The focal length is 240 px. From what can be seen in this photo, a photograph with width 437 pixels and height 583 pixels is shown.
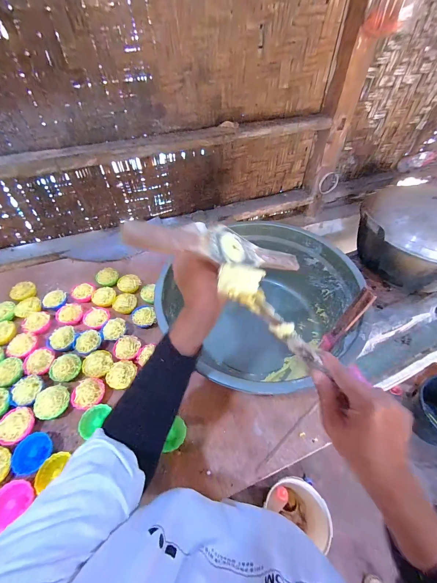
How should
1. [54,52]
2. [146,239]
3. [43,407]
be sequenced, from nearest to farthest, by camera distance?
[146,239] < [43,407] < [54,52]

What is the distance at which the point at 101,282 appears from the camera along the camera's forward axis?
680 mm

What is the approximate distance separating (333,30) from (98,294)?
1009 millimetres

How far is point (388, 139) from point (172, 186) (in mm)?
950

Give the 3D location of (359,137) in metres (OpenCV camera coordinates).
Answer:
(0.583, -0.636, 1.011)

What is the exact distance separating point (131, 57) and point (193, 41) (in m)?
0.171

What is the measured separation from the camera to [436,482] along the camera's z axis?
3.461 ft

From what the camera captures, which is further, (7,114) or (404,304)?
(404,304)

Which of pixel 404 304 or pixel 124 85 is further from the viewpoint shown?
pixel 404 304

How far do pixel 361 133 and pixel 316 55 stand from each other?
15.43 inches

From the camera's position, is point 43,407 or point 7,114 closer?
point 43,407

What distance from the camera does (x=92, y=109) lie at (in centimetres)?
69.5

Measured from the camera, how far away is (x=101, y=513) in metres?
0.224

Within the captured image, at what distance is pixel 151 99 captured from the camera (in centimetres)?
71.5

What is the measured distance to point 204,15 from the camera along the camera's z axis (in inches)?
24.46

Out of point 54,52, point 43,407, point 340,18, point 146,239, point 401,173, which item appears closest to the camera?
point 146,239

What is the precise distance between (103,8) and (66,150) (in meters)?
0.336

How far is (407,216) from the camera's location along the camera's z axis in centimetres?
76.7

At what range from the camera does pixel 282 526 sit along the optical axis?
26.9 cm

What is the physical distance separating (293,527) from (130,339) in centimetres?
44.1

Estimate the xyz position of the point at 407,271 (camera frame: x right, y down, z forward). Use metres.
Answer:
(0.616, -0.066, 0.798)

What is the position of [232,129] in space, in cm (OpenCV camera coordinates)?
(4.6, -51.5, 77.8)

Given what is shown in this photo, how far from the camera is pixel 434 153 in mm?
1231
